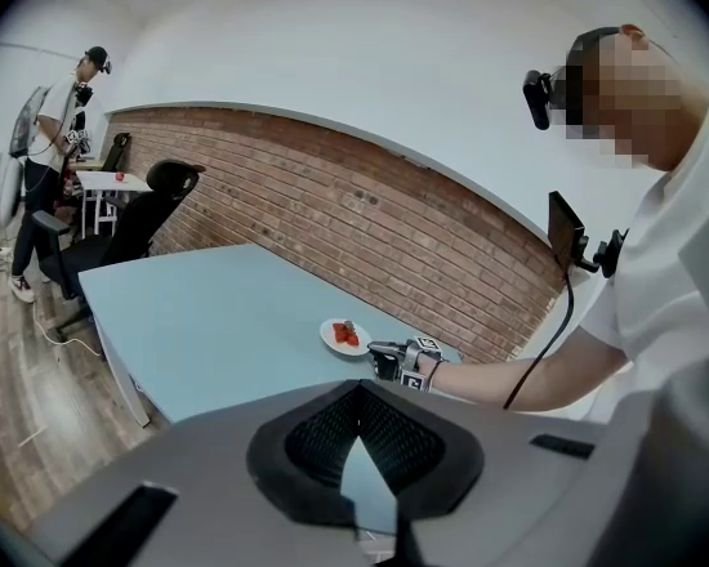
Prompt: Give the pixel coordinates of the plate. (Use 'n/a' if it's out of view.)
Response: 330,342

Prompt: Tell me the distance from the viewpoint to the brick wall at 371,233. (Use 'n/a' if it's out of view.)
Response: about 87 cm

